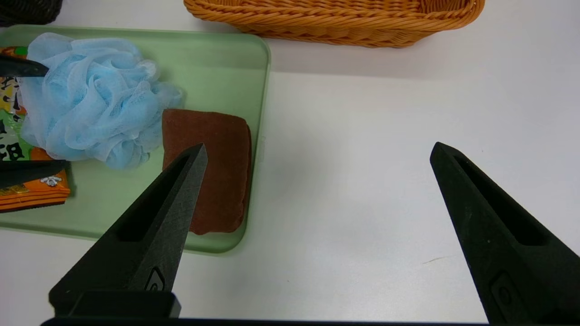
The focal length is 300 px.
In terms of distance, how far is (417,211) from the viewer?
0.320m

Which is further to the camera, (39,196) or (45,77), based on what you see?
(39,196)

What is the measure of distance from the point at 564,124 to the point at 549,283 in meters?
0.373

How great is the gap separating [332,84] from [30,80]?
30.4 cm

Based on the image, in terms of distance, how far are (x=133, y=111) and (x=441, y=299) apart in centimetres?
36.4

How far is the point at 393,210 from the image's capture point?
1.056 ft

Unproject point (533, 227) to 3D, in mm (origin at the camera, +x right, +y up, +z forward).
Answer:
(63, -17, 77)

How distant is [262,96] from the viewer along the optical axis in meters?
0.360

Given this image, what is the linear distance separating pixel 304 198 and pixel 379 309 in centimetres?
13.8

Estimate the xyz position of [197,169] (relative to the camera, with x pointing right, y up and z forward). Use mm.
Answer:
(-35, -2, 109)

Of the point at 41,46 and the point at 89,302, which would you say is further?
the point at 41,46

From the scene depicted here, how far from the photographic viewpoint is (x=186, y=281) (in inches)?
12.68

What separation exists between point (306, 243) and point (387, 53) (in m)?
0.251

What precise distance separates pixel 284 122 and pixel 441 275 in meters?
0.240

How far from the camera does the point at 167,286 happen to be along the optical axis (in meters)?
0.082

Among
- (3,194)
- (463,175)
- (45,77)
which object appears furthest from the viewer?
(3,194)

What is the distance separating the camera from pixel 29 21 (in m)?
0.395

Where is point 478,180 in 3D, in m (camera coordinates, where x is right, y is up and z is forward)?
(0.060, -0.005, 0.094)

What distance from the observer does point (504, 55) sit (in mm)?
351

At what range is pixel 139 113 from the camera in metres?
0.292

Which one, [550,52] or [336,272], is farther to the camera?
[550,52]

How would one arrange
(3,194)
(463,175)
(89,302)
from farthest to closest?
(3,194) > (463,175) > (89,302)

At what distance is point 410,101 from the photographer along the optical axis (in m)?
0.347
